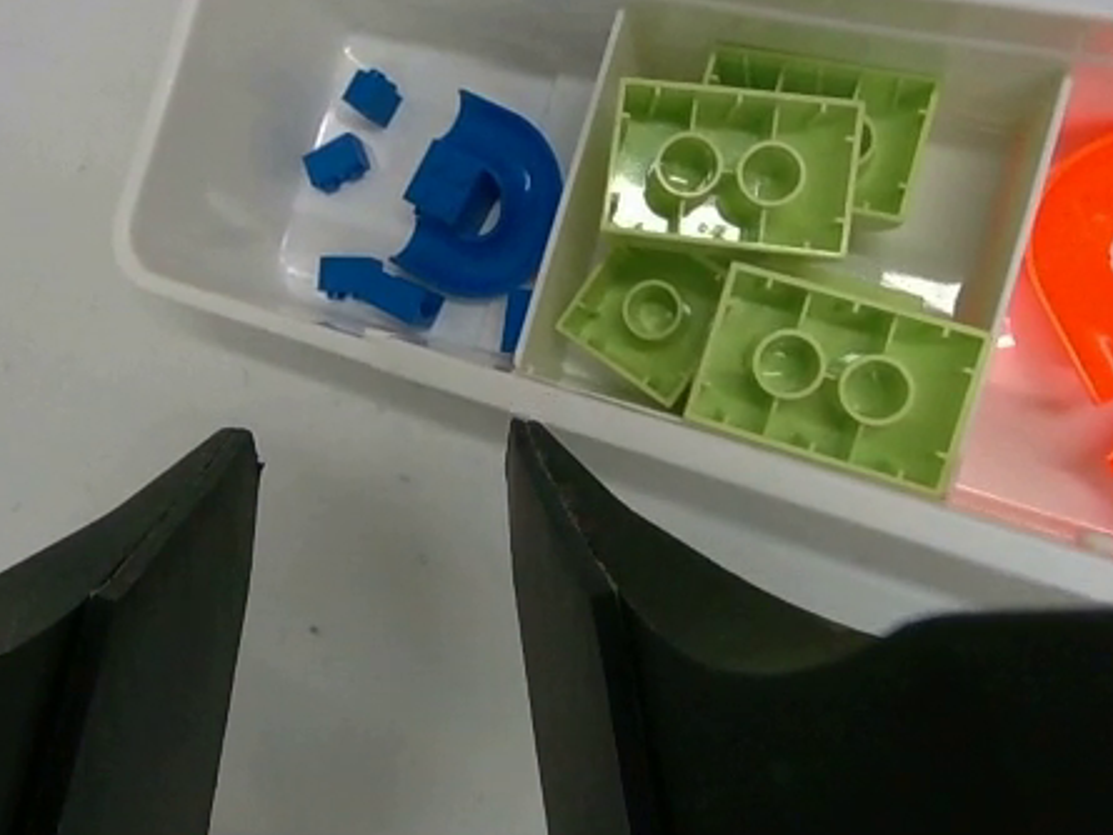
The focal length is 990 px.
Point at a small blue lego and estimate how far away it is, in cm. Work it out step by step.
Position in the image: (341, 161)
Edge pixels: (308, 179), (363, 148)
Apparent size = √((363 − 308)² + (179 − 148)²) = 63 px
True size ≈ 1.7 cm
Distance = focal length × true size / apparent size = 990 × 1.7 / 63 = 26.7 cm
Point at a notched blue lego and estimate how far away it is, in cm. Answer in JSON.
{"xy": [351, 276], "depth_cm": 26.5}
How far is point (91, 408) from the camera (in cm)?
30.4
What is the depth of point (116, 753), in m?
0.082
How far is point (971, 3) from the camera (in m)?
0.170
